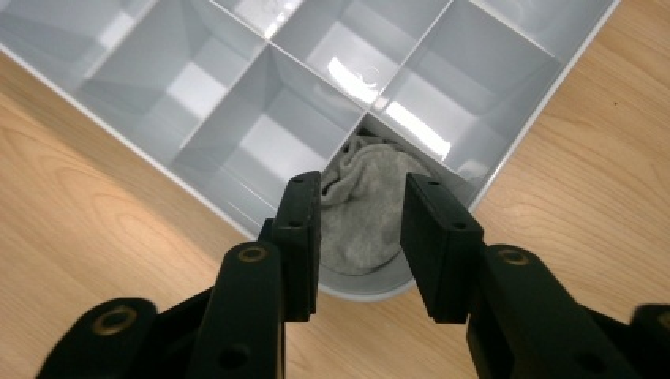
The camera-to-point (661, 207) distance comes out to 0.220 m.
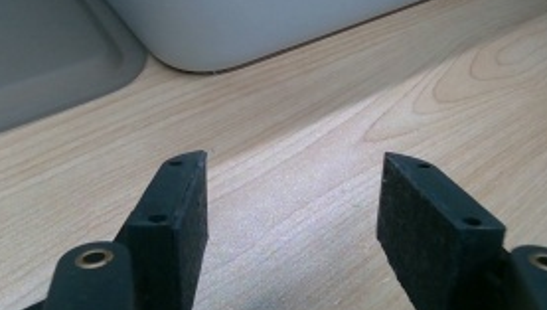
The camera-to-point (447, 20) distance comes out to 0.244 m.
